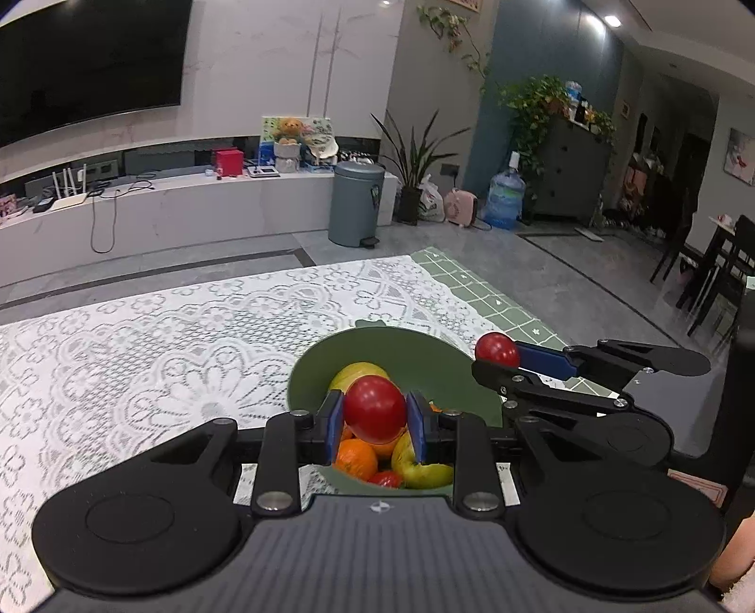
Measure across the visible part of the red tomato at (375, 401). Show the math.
Physical size ≈ 3.0 cm
Endpoints: (375, 375), (375, 443)
Apparent size = 443 − 375 = 68 px
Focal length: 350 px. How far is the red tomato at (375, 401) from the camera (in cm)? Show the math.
Depth = focal length × physical size / apparent size = 350 × 3.0 / 68 = 15.4 cm
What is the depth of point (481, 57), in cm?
191.5
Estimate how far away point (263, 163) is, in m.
1.710
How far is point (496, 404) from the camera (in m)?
0.316
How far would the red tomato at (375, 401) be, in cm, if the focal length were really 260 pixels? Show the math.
Depth = focal length × physical size / apparent size = 260 × 3.0 / 68 = 11.5 cm
